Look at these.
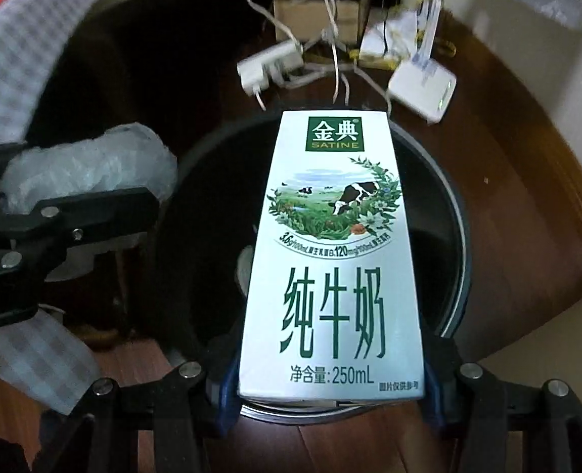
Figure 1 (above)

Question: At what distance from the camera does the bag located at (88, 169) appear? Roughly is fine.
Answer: approx. 4 in

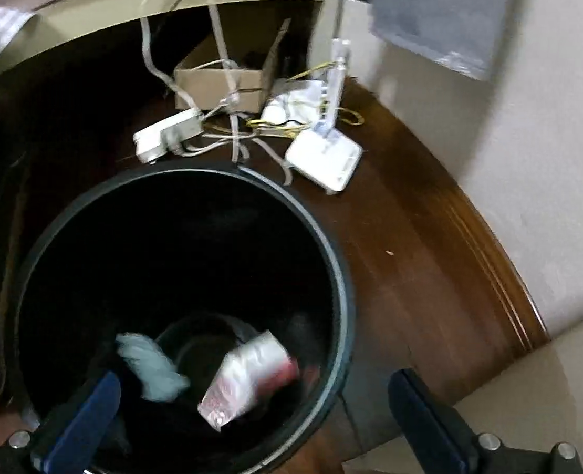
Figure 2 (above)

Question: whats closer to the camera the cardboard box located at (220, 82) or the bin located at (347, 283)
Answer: the bin

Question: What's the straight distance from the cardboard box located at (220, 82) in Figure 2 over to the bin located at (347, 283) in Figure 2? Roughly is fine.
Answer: approx. 23 in

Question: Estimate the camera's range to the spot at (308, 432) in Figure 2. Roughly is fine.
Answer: approx. 6 in

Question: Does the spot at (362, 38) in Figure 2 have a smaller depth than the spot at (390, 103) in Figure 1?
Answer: no

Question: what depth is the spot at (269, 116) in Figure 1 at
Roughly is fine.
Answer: approx. 10 in

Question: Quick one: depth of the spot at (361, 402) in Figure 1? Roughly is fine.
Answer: approx. 3 in

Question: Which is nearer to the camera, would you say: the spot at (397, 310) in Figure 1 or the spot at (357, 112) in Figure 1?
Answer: the spot at (397, 310) in Figure 1

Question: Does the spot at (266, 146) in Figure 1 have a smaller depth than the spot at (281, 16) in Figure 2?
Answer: yes

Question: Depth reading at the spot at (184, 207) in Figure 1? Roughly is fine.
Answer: approx. 10 in

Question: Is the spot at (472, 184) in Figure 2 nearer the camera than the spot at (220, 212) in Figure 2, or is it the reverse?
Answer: the spot at (220, 212) in Figure 2

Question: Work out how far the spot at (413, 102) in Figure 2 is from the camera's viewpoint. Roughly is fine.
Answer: approx. 22 in

